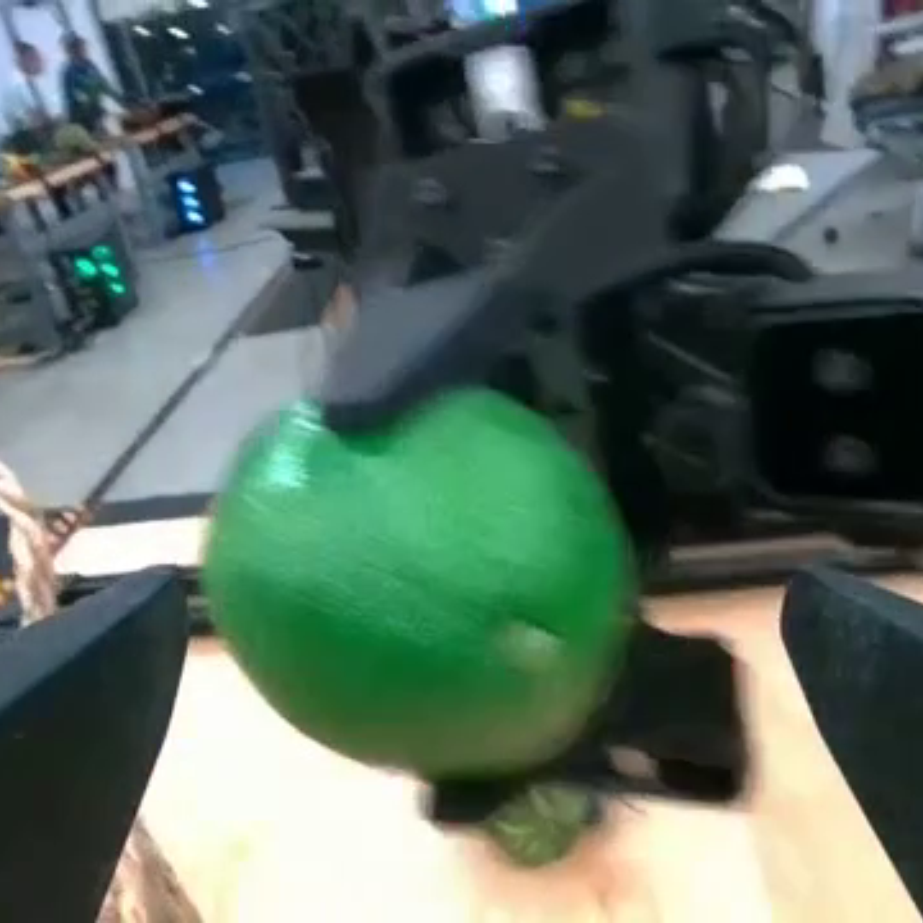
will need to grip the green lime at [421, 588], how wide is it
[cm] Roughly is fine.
approximately 7 centimeters

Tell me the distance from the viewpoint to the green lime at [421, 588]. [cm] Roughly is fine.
approximately 11 centimeters

